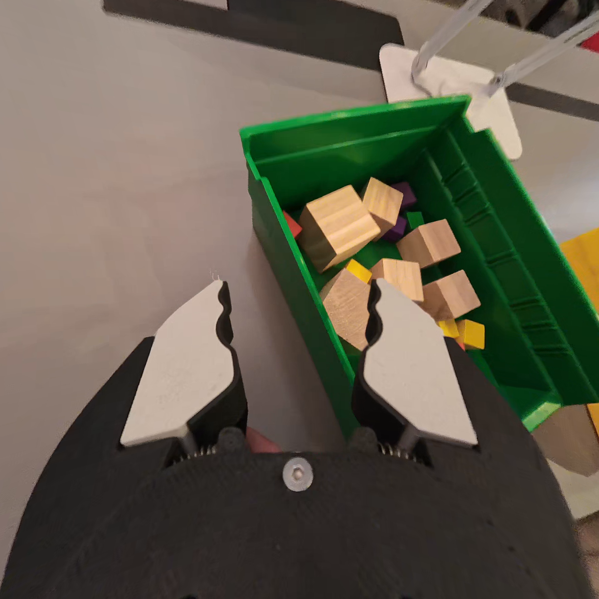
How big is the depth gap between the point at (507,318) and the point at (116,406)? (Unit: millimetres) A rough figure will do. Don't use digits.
One hundred eighty millimetres

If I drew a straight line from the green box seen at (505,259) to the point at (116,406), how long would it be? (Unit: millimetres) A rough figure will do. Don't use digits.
Two hundred ninety-eight millimetres

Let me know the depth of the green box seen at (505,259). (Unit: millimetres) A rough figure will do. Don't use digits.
Two hundred thirty-two millimetres

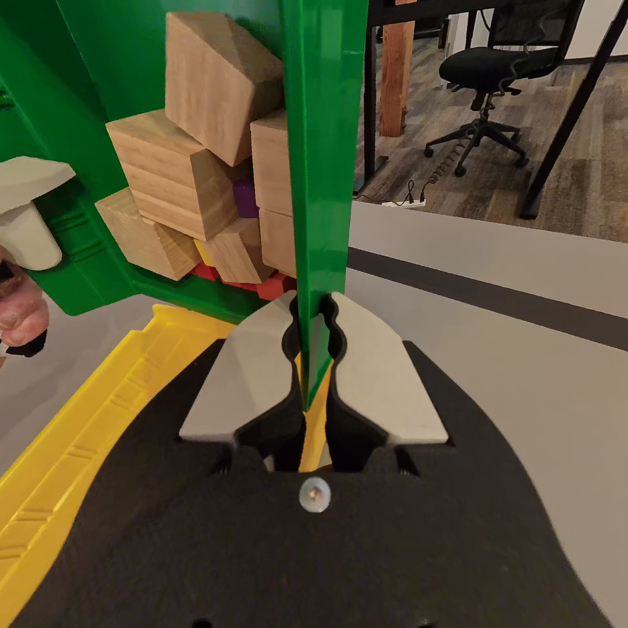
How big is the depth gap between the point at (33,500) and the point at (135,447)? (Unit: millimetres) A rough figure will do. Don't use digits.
One hundred forty-four millimetres

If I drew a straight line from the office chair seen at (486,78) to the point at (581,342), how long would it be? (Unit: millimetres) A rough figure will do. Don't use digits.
One thousand nine hundred thirty-three millimetres

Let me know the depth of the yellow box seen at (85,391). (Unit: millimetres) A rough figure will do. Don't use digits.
Two hundred twenty-seven millimetres

